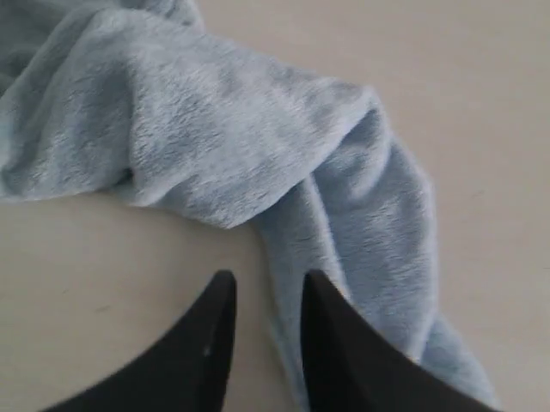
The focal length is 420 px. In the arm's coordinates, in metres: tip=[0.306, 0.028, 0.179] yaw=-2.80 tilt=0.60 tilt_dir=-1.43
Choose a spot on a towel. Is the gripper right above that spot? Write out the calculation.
Towel: pixel (339, 196)
Spot straight below the gripper: (231, 291)
Error right in the picture ≈ 0.069 m
Error up in the picture ≈ 0.063 m
Picture right, in the arm's axes = (cos(yaw), sin(yaw)) = (cos(-2.80), sin(-2.80)) = (-0.942, -0.335)
Picture up, in the arm's axes = (-sin(yaw), cos(yaw)) = (0.335, -0.942)
Move = error right · picture right + error up · picture up = 0.069 · (-0.942, -0.335) + 0.063 · (0.335, -0.942) = (-0.044, -0.082) m
Target = tip + move = (0.306, 0.028) + (-0.044, -0.082) = (0.262, -0.054) m
Distance to move = √((-0.044)² + (-0.082)²) = 0.093 m
Lined up (within 0.02 m)? 0.093 ≥ 0.02, so no
